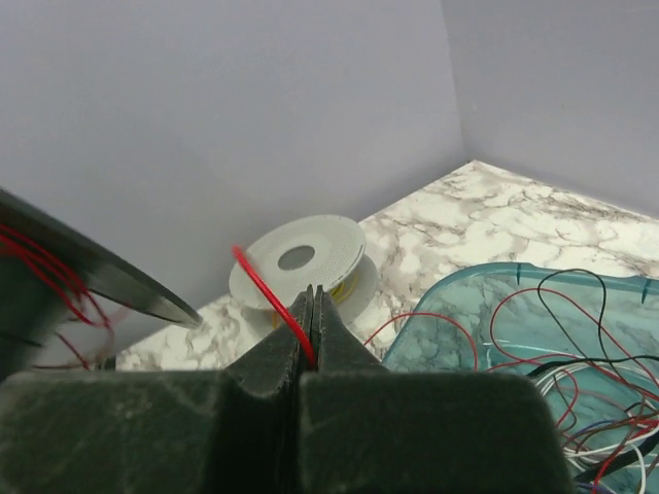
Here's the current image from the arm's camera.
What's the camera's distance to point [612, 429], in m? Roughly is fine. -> Depth: 0.32 meters.
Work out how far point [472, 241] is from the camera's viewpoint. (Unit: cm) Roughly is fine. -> I'd estimate 57 centimeters.
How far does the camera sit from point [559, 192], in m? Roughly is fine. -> Depth: 0.60 meters.
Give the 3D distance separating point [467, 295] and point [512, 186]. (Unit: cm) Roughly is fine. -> It comes to 34 centimeters.
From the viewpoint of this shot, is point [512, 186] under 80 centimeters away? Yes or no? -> Yes
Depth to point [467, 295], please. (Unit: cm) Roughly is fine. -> 40 centimeters or so.
